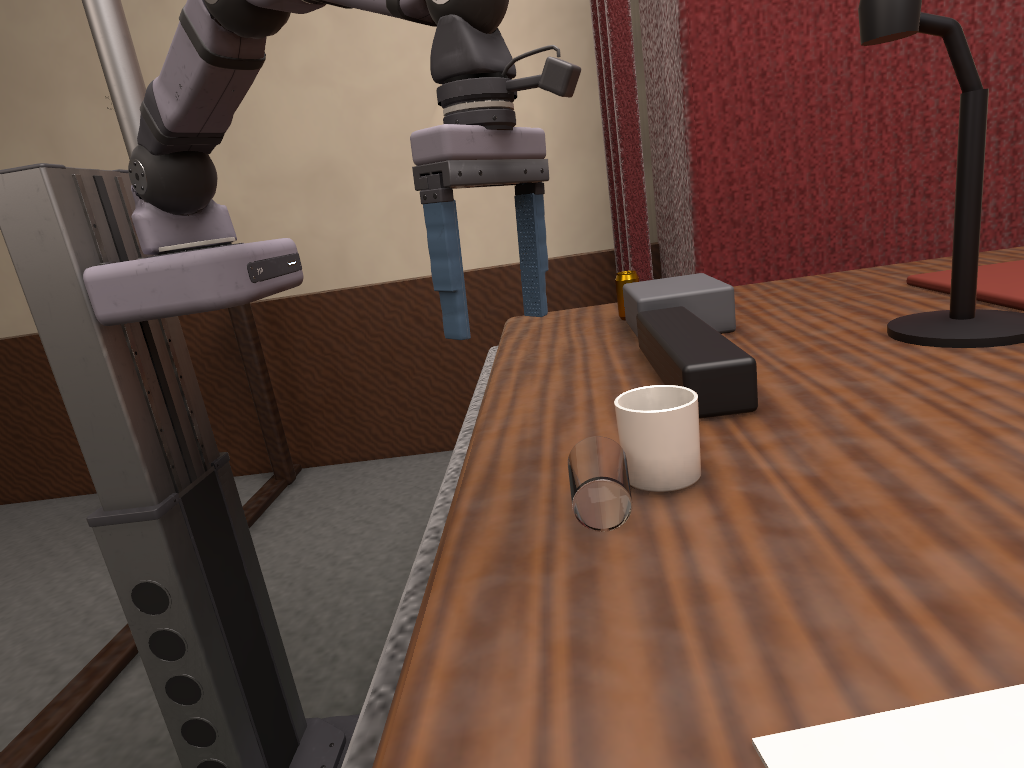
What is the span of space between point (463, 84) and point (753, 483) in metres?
0.486

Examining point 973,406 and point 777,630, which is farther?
point 973,406

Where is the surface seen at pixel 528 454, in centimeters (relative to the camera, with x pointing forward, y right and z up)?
(82.5, 2.2, -9.5)

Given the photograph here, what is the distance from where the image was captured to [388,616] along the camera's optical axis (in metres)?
1.821

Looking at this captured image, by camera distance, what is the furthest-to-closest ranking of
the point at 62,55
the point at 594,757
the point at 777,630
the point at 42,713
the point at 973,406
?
the point at 62,55
the point at 42,713
the point at 973,406
the point at 777,630
the point at 594,757

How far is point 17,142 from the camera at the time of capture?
9.475ft

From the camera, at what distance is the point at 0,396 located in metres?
3.064

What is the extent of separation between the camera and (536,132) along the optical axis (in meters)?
0.564

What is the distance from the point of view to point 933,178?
1.967m

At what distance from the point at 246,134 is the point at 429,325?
47.75 inches

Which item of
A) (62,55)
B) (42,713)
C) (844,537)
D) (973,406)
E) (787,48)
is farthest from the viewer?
(62,55)

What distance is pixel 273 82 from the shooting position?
2.764 m

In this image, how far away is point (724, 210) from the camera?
2023mm

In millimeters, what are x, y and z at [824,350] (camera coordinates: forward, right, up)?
(1077, 547, 59)

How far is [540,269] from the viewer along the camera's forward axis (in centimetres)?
61.0

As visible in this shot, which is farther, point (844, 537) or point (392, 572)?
point (392, 572)

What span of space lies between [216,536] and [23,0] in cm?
306.8

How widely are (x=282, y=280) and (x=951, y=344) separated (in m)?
1.059

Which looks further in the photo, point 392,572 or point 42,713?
point 392,572

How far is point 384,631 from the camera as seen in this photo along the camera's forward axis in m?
1.756

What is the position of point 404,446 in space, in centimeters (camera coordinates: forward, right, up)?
(304.1, -53.1, -30.9)

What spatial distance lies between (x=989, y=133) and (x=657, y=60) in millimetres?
1096

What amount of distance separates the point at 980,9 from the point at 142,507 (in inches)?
98.68
